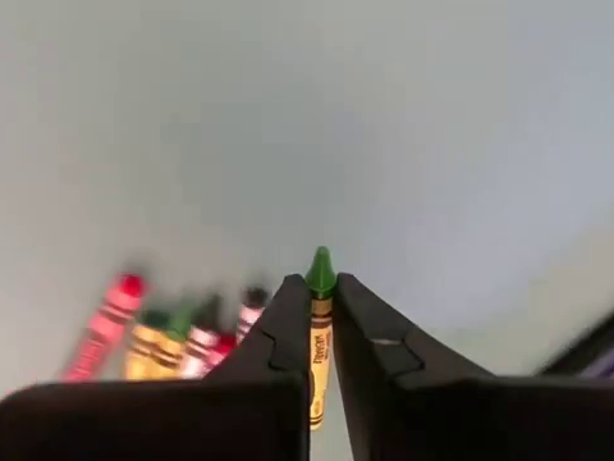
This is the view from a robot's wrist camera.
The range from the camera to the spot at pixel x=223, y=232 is 12.7 cm.
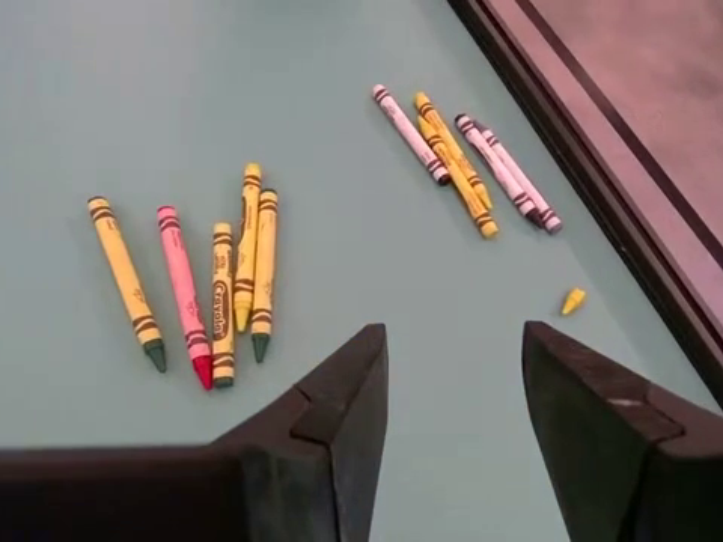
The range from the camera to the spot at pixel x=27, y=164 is 25.7 cm.
